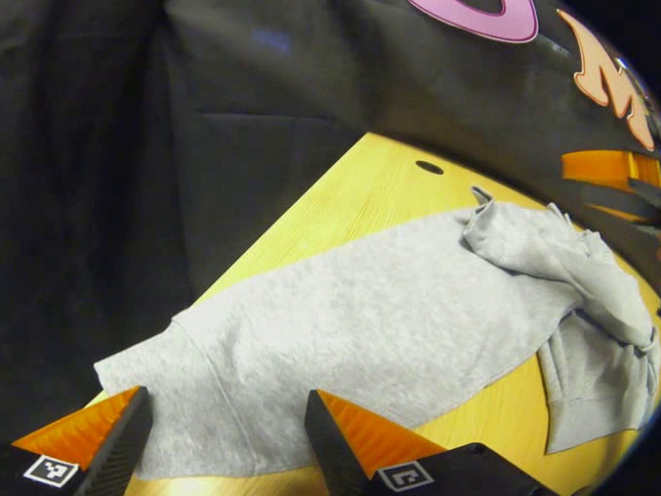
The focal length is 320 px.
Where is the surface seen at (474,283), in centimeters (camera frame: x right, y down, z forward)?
(13.8, 3.3, 27.2)

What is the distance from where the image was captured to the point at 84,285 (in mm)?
391

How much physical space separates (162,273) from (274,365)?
1.830 ft

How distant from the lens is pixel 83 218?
0.355m

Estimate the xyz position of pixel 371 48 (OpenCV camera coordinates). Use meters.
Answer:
(0.116, -0.425, 0.483)

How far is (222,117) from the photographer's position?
1.639ft

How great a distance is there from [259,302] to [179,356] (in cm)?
6.8

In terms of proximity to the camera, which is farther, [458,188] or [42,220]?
[458,188]

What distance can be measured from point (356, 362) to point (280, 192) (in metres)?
0.528

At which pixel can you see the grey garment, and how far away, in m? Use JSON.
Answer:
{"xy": [368, 322], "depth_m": 0.206}

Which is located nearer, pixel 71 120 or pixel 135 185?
pixel 71 120

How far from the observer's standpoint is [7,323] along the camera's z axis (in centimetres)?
24.1

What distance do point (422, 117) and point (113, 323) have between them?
77.8cm

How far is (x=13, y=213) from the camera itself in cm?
22.8

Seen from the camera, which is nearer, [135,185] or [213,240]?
[135,185]

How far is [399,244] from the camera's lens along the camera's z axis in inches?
11.44

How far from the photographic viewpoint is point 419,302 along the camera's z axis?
23.4 centimetres

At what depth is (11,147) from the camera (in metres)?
0.197
